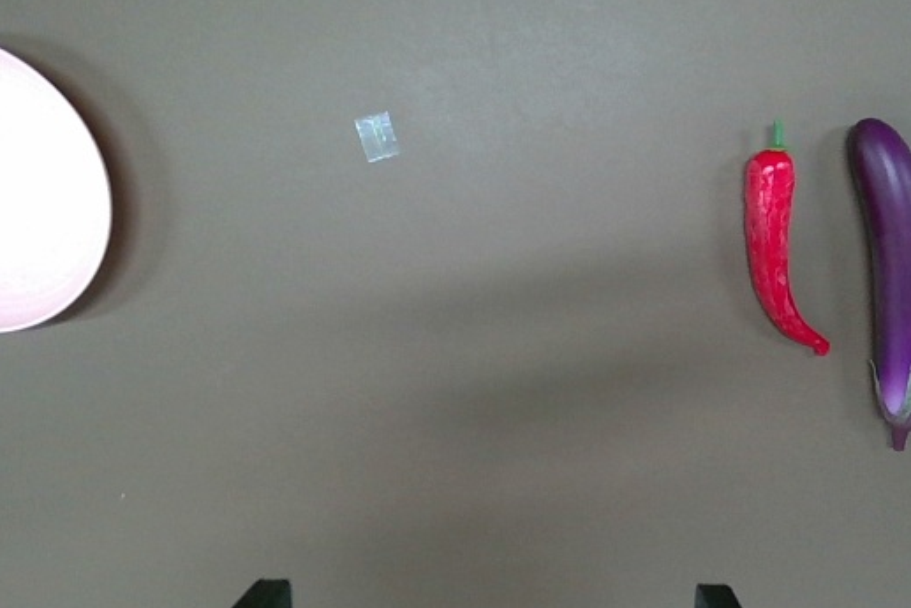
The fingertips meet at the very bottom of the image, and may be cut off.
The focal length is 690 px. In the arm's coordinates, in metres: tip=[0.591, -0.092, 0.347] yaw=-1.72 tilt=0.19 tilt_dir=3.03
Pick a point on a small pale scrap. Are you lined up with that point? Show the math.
Small pale scrap: at (376, 129)
Where the gripper would land: (520, 291)
Error right in the picture: about -0.099 m
Error up in the picture: about 0.118 m
Picture right, in the arm's axes = (cos(yaw), sin(yaw)) = (cos(-1.72), sin(-1.72)) = (-0.149, -0.989)
Picture up, in the arm's axes = (-sin(yaw), cos(yaw)) = (0.989, -0.149)
Move = error right * picture right + error up * picture up = -0.099 * (-0.149, -0.989) + 0.118 * (0.989, -0.149) = (0.131, 0.080) m
Target = tip + move = (0.591, -0.092) + (0.131, 0.080) = (0.722, -0.012) m
Length of the move = sqrt(0.131^2 + 0.080^2) = 0.153 m
Lined up (within 0.02 m)? 0.153 >= 0.02, so no
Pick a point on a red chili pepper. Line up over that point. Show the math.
Red chili pepper: at (770, 173)
Where the gripper would land: (520, 291)
Error right in the picture: about 0.172 m
Error up in the picture: about 0.083 m
Picture right, in the arm's axes = (cos(yaw), sin(yaw)) = (cos(-1.72), sin(-1.72)) = (-0.149, -0.989)
Picture up, in the arm's axes = (-sin(yaw), cos(yaw)) = (0.989, -0.149)
Move = error right * picture right + error up * picture up = 0.172 * (-0.149, -0.989) + 0.083 * (0.989, -0.149) = (0.056, -0.182) m
Target = tip + move = (0.591, -0.092) + (0.056, -0.182) = (0.647, -0.274) m
Length of the move = sqrt(0.056^2 + (-0.182)^2) = 0.190 m
Already lined up (within 0.02 m)? 0.190 >= 0.02, so no
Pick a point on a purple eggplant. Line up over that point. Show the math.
Purple eggplant: at (883, 168)
Where the gripper would land: (520, 291)
Error right in the picture: about 0.246 m
Error up in the picture: about 0.087 m
Picture right, in the arm's axes = (cos(yaw), sin(yaw)) = (cos(-1.72), sin(-1.72)) = (-0.149, -0.989)
Picture up, in the arm's axes = (-sin(yaw), cos(yaw)) = (0.989, -0.149)
Move = error right * picture right + error up * picture up = 0.246 * (-0.149, -0.989) + 0.087 * (0.989, -0.149) = (0.049, -0.256) m
Target = tip + move = (0.591, -0.092) + (0.049, -0.256) = (0.640, -0.348) m
Length of the move = sqrt(0.049^2 + (-0.256)^2) = 0.261 m
Already lined up (within 0.02 m)? 0.261 >= 0.02, so no
